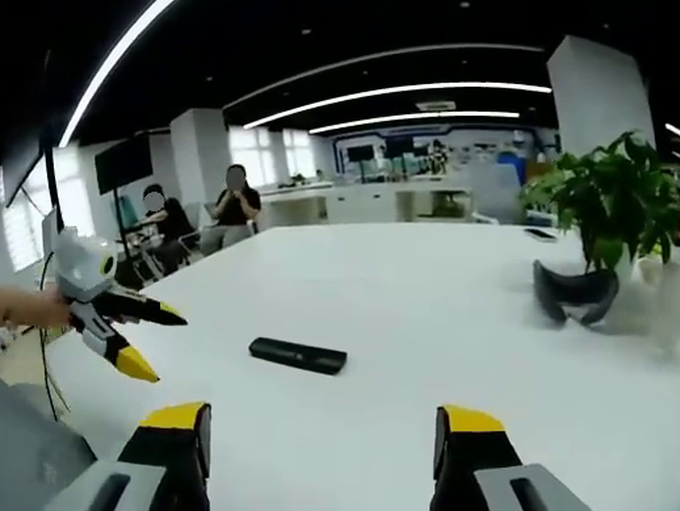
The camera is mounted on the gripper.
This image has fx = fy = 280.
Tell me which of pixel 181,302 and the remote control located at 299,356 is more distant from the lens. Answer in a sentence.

Depth comparison of pixel 181,302 and the remote control located at 299,356: the farther is pixel 181,302.

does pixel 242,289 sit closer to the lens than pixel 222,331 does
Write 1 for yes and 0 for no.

0

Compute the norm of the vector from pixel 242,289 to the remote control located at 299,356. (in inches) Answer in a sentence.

A string stretched from pixel 242,289 to the remote control located at 299,356 would measure 13.5 inches.

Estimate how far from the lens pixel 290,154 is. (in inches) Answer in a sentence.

Relative to the camera, pixel 290,154 sits at a depth of 196.9 inches.

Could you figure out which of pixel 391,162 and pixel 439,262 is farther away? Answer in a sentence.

In terms of distance to the camera, between pixel 391,162 and pixel 439,262 the larger belongs to pixel 391,162.

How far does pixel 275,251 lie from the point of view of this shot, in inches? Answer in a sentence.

Measured from the camera, pixel 275,251 is 37.1 inches away.

